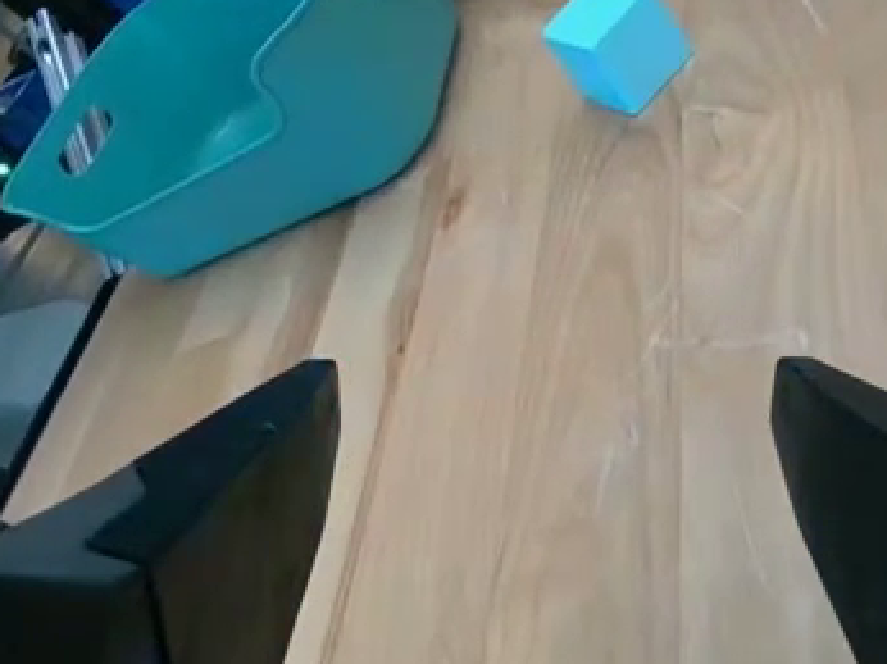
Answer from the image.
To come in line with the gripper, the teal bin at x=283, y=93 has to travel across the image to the right.
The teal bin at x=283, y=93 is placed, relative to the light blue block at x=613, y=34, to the left in this shot.
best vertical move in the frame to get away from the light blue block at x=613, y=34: down
